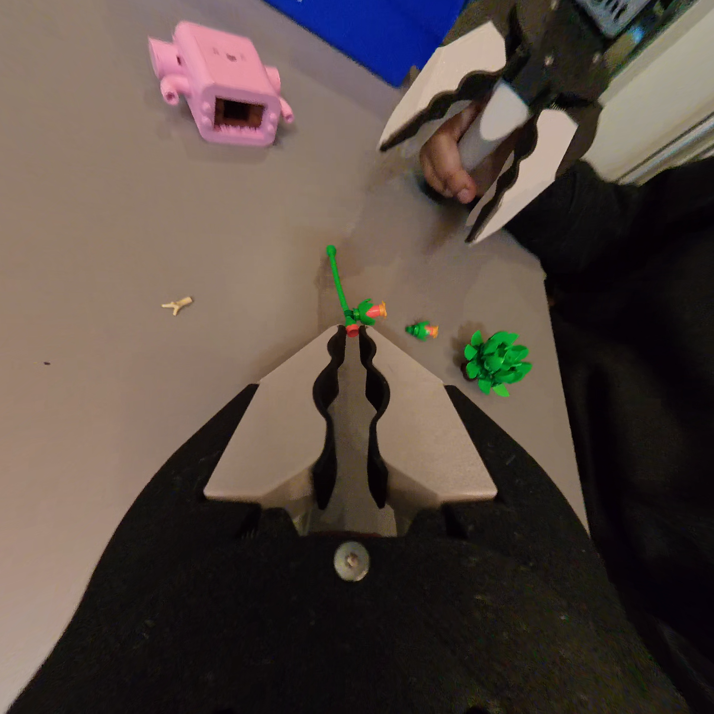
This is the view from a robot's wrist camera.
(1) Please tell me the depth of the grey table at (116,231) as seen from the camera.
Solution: approximately 15.0 cm
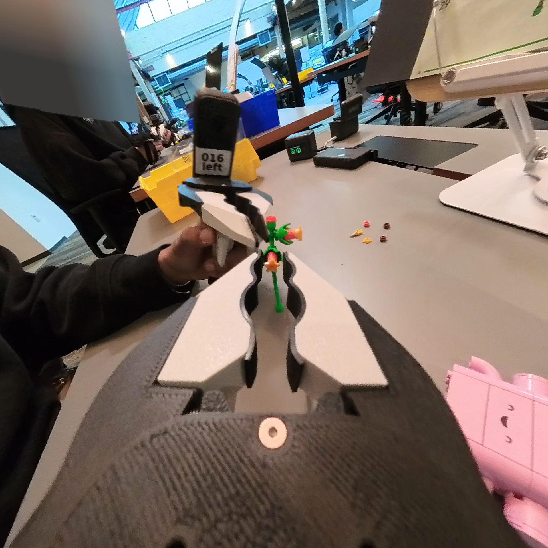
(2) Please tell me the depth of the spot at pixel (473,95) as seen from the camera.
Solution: approximately 21.0 cm
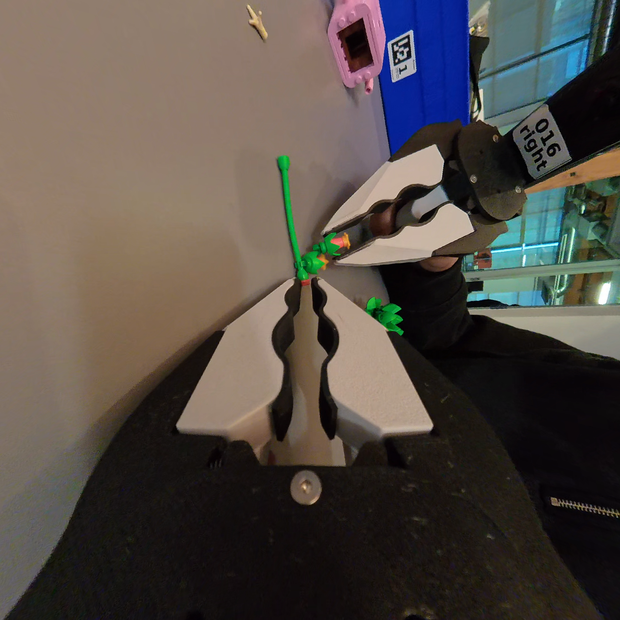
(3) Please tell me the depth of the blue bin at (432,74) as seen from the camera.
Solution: approximately 32.4 cm
